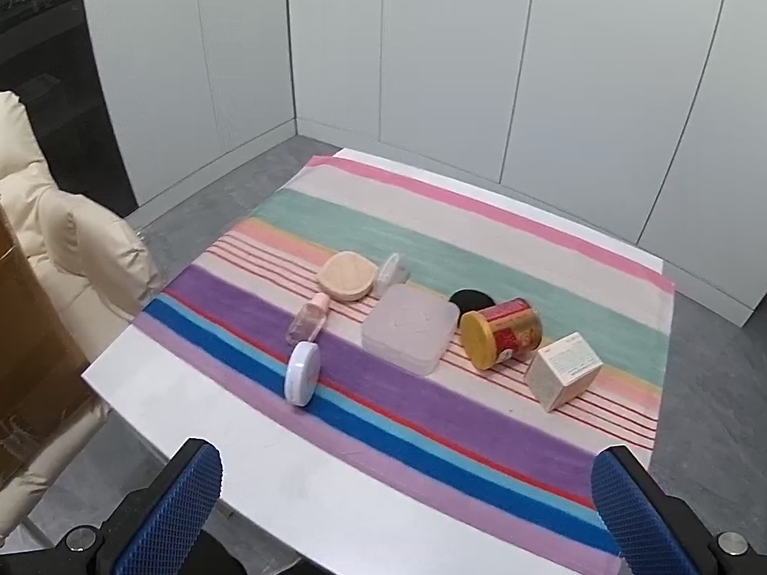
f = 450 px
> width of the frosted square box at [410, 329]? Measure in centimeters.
roughly 8.5 centimeters
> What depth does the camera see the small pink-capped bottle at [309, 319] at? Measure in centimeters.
About 44.4 centimeters.
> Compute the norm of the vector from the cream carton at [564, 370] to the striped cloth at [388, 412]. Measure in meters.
Roughly 0.162 meters in a straight line.
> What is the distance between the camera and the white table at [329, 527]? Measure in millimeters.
The depth is 325 millimeters.
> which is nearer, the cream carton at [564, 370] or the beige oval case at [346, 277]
That's the cream carton.
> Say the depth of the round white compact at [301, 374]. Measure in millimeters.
It's about 361 millimeters away.
